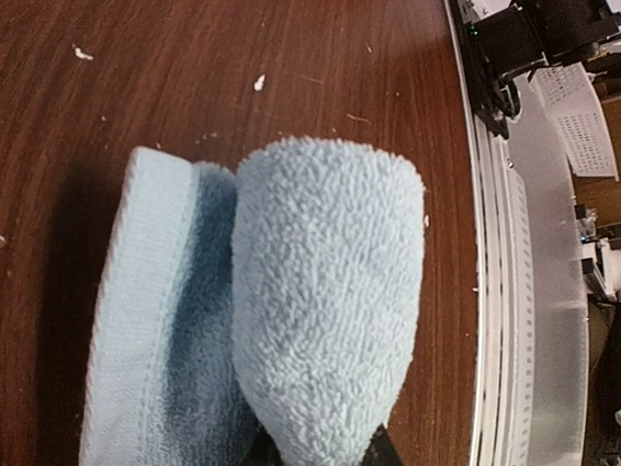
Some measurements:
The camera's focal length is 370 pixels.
Prompt: Pick the nearer of the spot at pixel (177, 290) and the spot at pixel (292, 57).
Response: the spot at pixel (177, 290)

Prompt: How far apart, point to point, are the spot at pixel (224, 355) and the spot at pixel (501, 57)? (in mm)
Response: 356 mm

Prompt: What's the range from the camera to the spot at pixel (461, 254)? (in mm)
Response: 220 mm

Prompt: If you measured from the camera, would the spot at pixel (388, 35) or the spot at pixel (224, 355) be closer?
Response: the spot at pixel (224, 355)

Prompt: The spot at pixel (280, 100) vs the spot at pixel (501, 57): is the first one farther from the camera?
Response: no

Prompt: What is the distance between the spot at pixel (177, 290) and the spot at pixel (461, 254), measured point to point? (in mm)
Response: 189 mm

